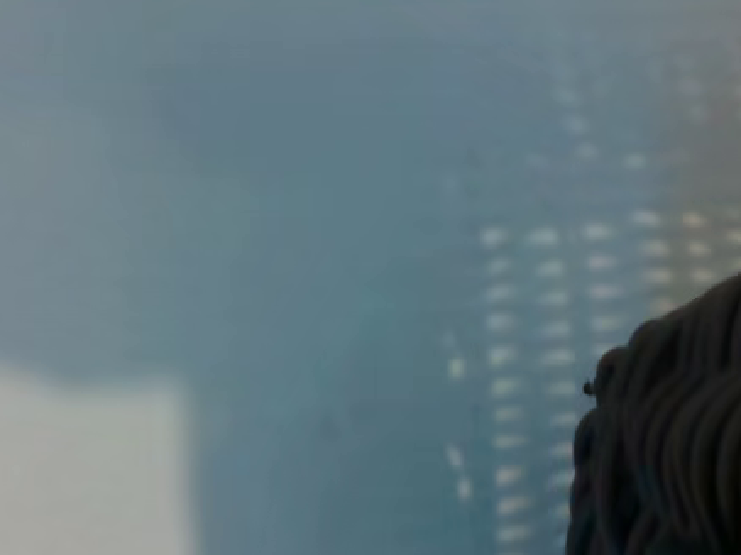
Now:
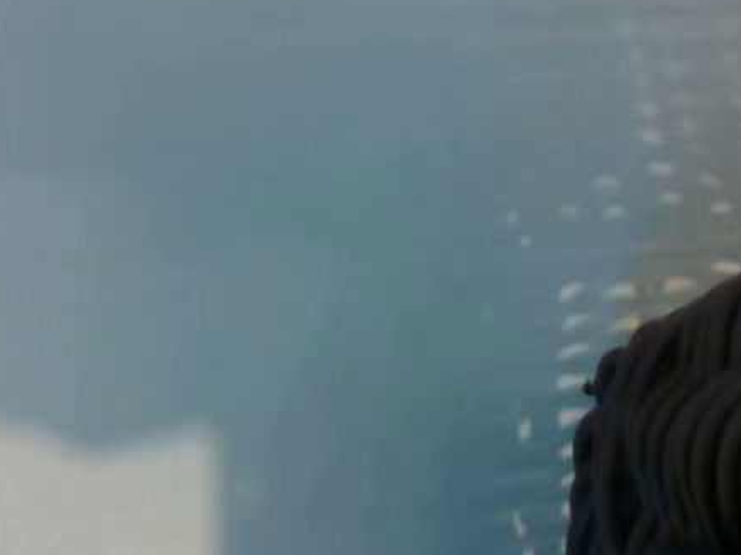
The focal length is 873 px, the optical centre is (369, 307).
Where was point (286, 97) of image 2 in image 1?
[324, 140]
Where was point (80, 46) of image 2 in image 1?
[160, 102]
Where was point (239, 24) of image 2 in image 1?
[286, 82]
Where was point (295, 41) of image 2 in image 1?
[331, 95]
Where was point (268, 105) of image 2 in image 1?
[309, 147]
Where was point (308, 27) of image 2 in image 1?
[342, 84]
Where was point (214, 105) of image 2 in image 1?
[265, 148]
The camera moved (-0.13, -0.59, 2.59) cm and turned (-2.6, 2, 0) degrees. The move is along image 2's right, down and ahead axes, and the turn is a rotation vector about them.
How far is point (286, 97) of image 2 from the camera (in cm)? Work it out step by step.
Same point in image 1: (324, 140)
Lens distortion: small
Without the rotation = (324, 140) rotated by (2.6, -2, 0) degrees = (293, 98)
Shift in x = 293 - 286 = 7 px, too small to triangulate
Depth ~ 12.7 cm
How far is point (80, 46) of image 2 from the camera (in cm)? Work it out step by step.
Same point in image 1: (160, 102)
Lens distortion: small
Without the rotation = (160, 102) rotated by (2.6, -2, 0) degrees = (125, 58)
Shift in x = 125 - 80 = 45 px
Pixels from centre = 125 - 369 = -244 px
Depth = (focal length * move right - pixels from centre * move ahead) / shift = (873 * (-0.13) - (-244) * 2.59) / 45 = (-113.49 - (-631.96)) / 45 = 518.47 / 45 = 11.5 cm
